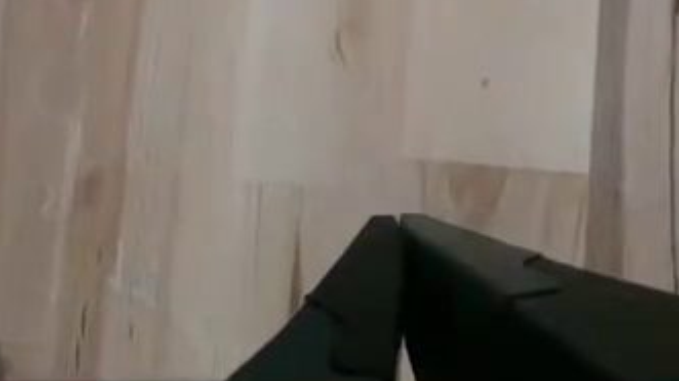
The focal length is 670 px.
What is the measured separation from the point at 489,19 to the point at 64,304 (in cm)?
13.5

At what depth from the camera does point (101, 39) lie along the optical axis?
7.14 inches

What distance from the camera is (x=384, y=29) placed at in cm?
16.9

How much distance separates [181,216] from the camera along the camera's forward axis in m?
0.177

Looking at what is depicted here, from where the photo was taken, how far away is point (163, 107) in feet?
0.584

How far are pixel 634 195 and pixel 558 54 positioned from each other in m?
0.038

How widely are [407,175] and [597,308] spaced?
0.337 ft

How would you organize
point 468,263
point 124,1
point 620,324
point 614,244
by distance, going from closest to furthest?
1. point 620,324
2. point 468,263
3. point 614,244
4. point 124,1

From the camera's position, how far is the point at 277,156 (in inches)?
6.80

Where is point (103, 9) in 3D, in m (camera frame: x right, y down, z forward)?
(-0.066, -0.051, 0.181)

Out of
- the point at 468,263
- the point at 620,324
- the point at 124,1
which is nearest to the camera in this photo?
the point at 620,324

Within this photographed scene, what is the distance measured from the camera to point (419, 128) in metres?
0.167

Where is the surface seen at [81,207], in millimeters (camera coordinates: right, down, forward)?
(-71, 4, 181)

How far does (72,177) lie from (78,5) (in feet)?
0.160

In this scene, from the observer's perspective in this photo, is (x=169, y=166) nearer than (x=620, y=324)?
No

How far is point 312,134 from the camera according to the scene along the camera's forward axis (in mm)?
172

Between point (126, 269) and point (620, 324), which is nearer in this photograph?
point (620, 324)

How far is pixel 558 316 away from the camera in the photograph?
0.211ft

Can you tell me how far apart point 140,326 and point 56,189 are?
0.044 m

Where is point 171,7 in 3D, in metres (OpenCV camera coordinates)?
(-0.046, -0.051, 0.178)

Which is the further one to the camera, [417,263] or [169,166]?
[169,166]

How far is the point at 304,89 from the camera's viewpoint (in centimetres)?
17.2

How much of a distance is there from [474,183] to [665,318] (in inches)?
4.05
